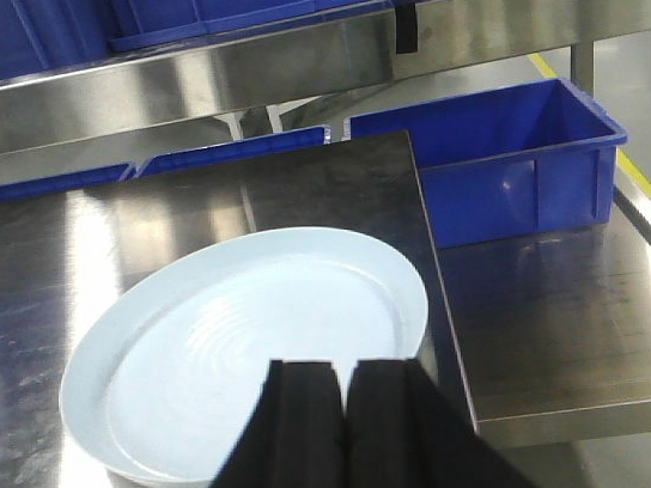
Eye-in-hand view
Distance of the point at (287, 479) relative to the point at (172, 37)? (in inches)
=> 25.0in
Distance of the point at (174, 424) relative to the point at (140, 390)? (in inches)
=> 1.4in
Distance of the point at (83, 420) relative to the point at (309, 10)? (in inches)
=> 18.7in
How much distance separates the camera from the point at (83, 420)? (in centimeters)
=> 29.7cm
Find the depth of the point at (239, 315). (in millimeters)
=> 346mm
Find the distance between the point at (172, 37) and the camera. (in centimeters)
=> 64.4cm
